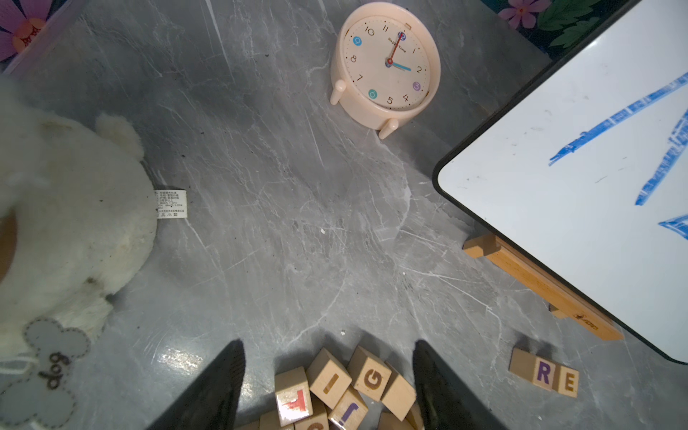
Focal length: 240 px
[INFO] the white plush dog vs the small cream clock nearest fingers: The white plush dog
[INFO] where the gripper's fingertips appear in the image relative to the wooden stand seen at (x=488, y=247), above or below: Below
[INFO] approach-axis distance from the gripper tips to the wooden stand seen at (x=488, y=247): 15.5 cm
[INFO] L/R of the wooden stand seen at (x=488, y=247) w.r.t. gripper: Right
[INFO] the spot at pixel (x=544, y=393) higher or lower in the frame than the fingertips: Lower
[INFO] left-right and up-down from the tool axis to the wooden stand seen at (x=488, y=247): 16.9 cm to the right, then 5.7 cm down
